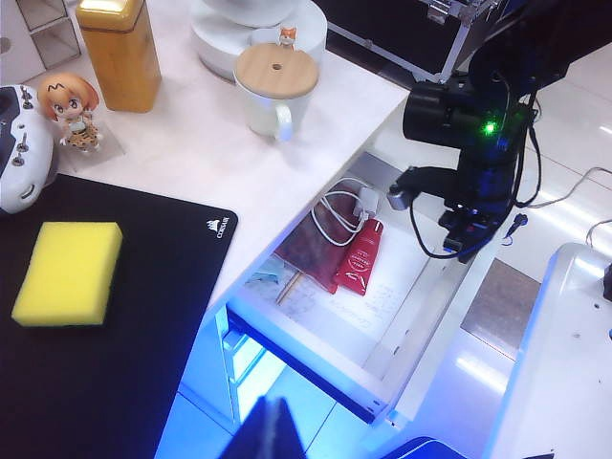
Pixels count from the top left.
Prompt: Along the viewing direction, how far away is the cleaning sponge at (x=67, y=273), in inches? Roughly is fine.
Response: 16 inches.

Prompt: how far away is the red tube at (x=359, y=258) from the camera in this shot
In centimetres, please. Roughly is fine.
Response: 66 centimetres.

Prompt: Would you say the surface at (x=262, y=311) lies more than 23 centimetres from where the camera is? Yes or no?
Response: Yes.

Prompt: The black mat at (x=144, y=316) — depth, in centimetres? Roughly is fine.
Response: 42 centimetres.

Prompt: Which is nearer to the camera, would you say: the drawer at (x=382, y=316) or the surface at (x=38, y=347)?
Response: The surface at (x=38, y=347).

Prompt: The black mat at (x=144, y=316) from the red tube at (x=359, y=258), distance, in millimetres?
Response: 338 millimetres.

